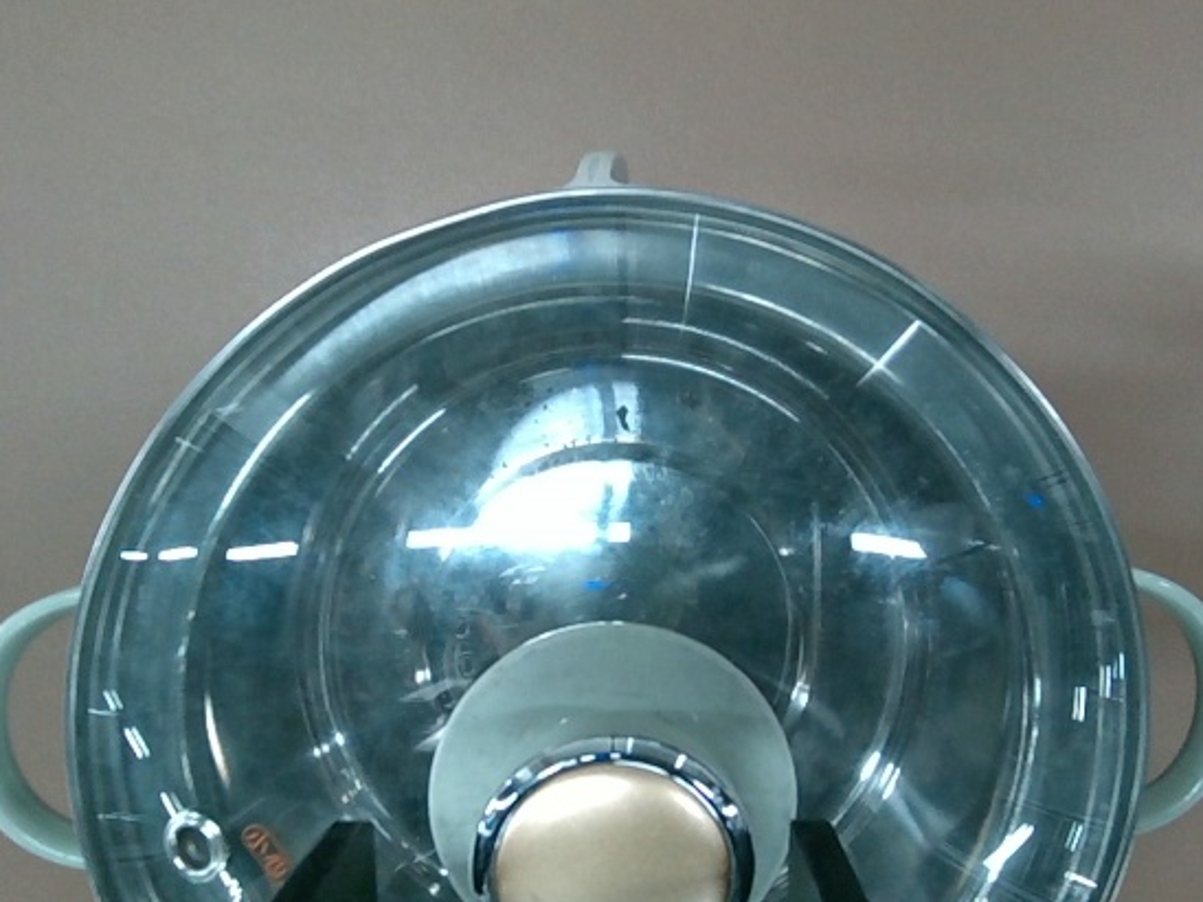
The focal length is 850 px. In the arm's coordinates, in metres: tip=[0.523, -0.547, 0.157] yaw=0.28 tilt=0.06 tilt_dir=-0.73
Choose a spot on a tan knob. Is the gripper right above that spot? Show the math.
Tan knob: pixel (604, 874)
Going straight down, the gripper lands at: (581, 851)
Offset right in the image ≈ 0.005 m
Offset up in the image ≈ 0.011 m, after correcting for the viewing angle (in raw pixels, the point is below the landing spot)
Image right, in the arm's axes = (cos(yaw), sin(yaw)) = (cos(0.28), sin(0.28)) = (0.961, 0.276)
Image up, in the arm's axes = (-sin(yaw), cos(yaw)) = (-0.276, 0.961)
Move = offset right × image right + offset up × image up = 0.005 × (0.961, 0.276) + 0.011 × (-0.276, 0.961) = (0.002, 0.012) m
Target = tip + move = (0.523, -0.547) + (0.002, 0.012) = (0.525, -0.535) m
Length of the move = √(0.002² + 0.012²) = 0.012 m
Lined up (within 0.02 m)? 0.012 < 0.02, so yes
